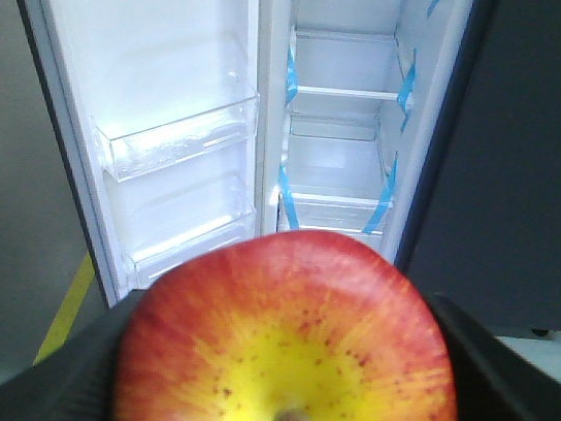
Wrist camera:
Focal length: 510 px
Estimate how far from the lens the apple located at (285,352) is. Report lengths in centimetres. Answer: approx. 8.7 centimetres
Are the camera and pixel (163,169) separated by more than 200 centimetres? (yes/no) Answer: no
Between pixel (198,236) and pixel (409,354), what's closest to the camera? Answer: pixel (409,354)
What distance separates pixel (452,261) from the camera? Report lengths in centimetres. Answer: approx. 126.3 centimetres
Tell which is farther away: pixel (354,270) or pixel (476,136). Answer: pixel (476,136)
